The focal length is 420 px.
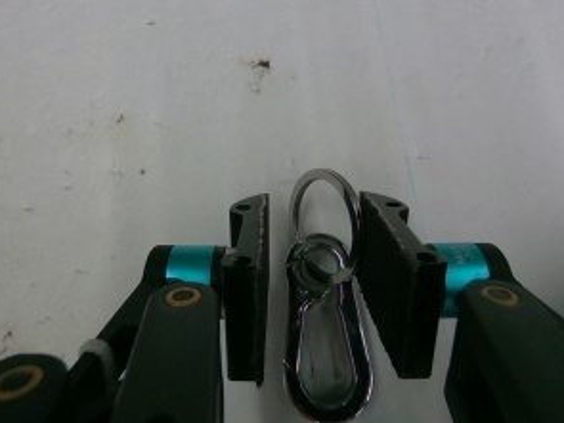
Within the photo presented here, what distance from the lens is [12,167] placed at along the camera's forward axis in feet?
0.44

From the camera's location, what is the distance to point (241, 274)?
0.07 metres

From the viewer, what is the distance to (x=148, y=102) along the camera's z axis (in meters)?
0.14

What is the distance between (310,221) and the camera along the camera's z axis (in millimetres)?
122

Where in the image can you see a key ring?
(331, 353)

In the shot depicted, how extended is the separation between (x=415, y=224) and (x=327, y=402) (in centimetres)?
5.5

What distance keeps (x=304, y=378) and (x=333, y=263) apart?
0.112 feet

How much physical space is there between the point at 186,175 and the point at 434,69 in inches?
3.37

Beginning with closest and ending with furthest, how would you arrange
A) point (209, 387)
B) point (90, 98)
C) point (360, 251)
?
point (209, 387), point (360, 251), point (90, 98)

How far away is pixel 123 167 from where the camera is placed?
13.2 cm

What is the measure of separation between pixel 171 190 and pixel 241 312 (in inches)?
2.66

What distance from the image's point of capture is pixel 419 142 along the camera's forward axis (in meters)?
0.13

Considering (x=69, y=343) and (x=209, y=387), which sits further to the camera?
(x=69, y=343)

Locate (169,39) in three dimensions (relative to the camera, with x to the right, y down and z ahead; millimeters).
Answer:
(-39, -60, 143)

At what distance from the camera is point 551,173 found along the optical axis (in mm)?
122

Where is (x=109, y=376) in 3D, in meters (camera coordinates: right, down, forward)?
(-0.026, 0.025, 0.062)

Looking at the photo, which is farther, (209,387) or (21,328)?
(21,328)

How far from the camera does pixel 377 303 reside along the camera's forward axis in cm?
8.7
